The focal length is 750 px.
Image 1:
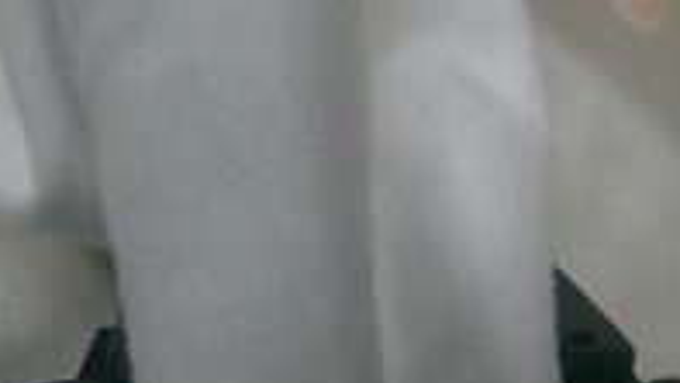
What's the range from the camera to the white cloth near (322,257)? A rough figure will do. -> The white cloth near (322,257) sits about 7 centimeters away.
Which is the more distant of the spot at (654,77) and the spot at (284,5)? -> The spot at (654,77) sits farther back.
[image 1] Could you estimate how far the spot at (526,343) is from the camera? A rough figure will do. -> Roughly 8 centimeters from the viewpoint.
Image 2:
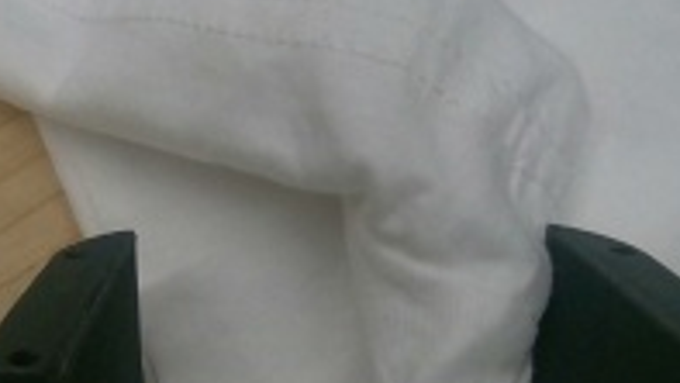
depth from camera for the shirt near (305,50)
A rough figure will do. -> About 10 centimeters from the camera.
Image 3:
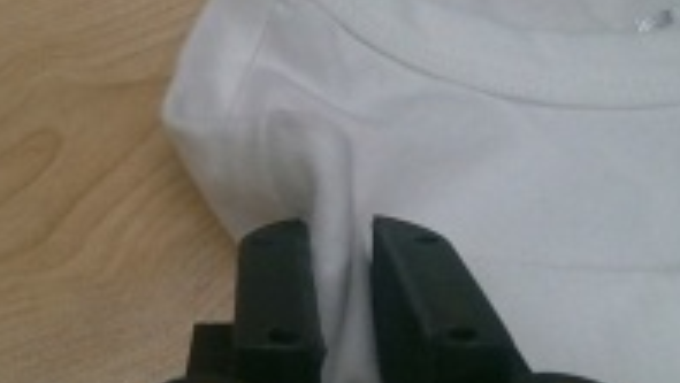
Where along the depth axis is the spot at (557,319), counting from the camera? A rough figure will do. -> Approximately 10 centimeters.
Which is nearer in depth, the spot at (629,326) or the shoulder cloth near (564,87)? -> the spot at (629,326)
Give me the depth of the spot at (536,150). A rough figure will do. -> Estimated at 12 centimeters.
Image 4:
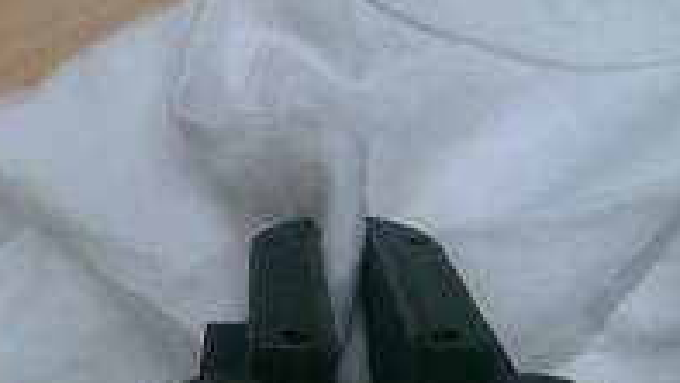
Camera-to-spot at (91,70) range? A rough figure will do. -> The depth is 14 centimeters.
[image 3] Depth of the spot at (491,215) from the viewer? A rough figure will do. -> Somewhere near 11 centimeters.
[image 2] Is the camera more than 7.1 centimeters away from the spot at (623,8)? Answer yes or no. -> yes
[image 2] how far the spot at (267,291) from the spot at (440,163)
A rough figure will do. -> Estimated: 3 centimeters.
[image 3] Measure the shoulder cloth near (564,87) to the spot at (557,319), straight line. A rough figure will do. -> ~5 centimeters
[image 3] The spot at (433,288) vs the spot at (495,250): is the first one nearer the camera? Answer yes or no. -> yes
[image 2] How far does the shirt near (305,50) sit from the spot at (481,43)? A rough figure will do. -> It's about 3 centimeters.
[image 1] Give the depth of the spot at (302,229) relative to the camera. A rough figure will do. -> Depth: 7 centimeters.
